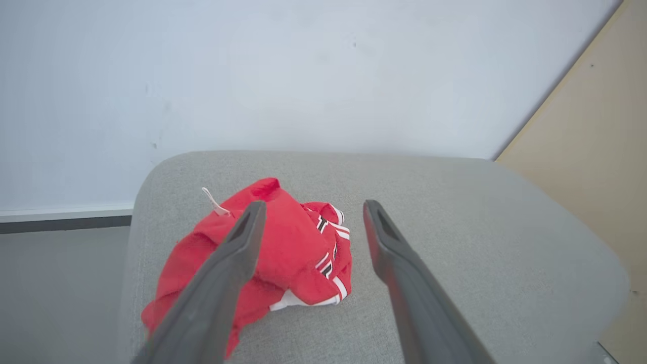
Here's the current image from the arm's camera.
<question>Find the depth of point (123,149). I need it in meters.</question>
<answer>0.500 meters</answer>
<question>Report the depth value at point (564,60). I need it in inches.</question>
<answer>27.7 inches</answer>
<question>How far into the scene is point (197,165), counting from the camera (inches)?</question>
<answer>14.7 inches</answer>
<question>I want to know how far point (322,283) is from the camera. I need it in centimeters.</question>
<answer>20.5 centimeters</answer>
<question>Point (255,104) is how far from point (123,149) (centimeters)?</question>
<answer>29.0 centimeters</answer>
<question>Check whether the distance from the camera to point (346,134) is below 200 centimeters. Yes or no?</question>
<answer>yes</answer>
